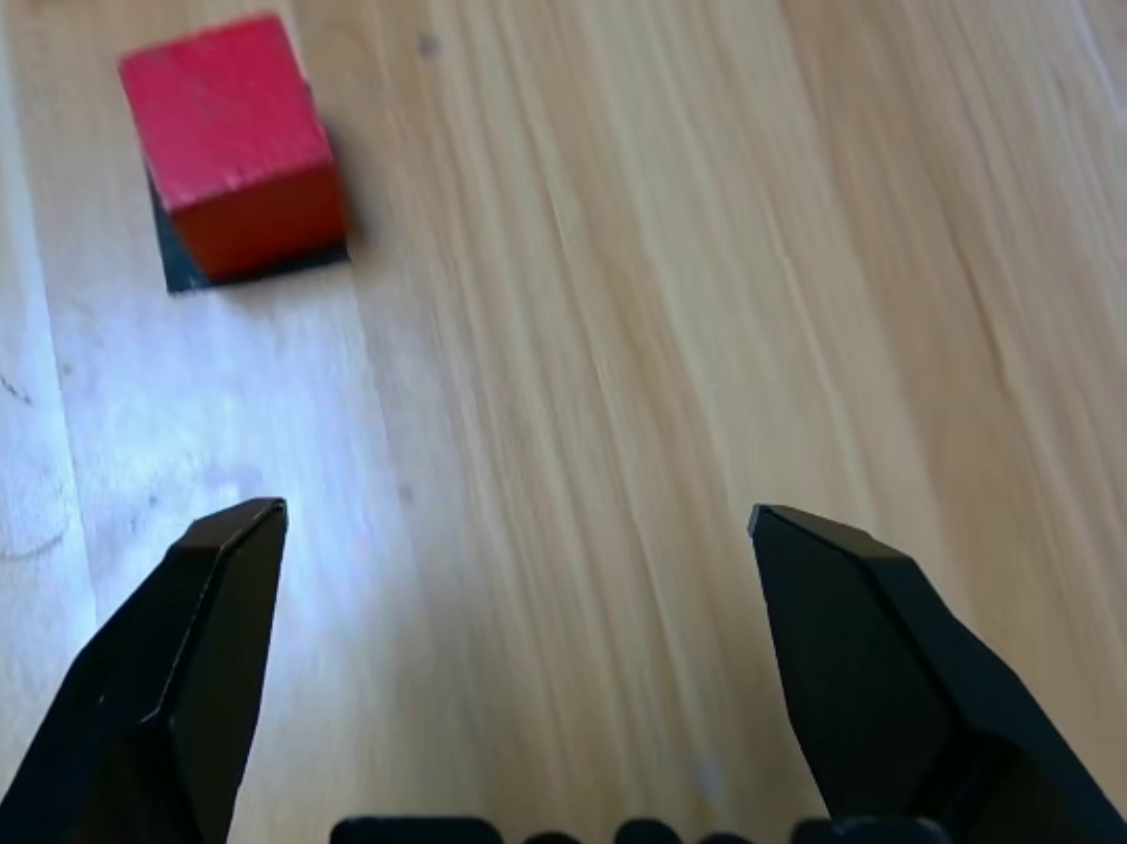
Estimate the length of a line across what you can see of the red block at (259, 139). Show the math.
Actual size ≈ 3.9 cm
Endpoints: (152, 174), (319, 121)
Size in pixels = √((319 − 152)² + (174 − 121)²) = 175 px
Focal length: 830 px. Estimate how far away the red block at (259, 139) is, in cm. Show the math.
Depth = focal length × actual size / size in pixels = 830 × 3.9 / 175 = 18.5 cm
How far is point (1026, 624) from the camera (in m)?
0.209
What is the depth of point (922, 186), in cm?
22.9
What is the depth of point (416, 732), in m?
0.200
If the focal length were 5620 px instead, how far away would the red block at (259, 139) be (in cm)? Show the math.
Depth = focal length × actual size / size in pixels = 5620 × 3.9 / 175 = 125.2 cm
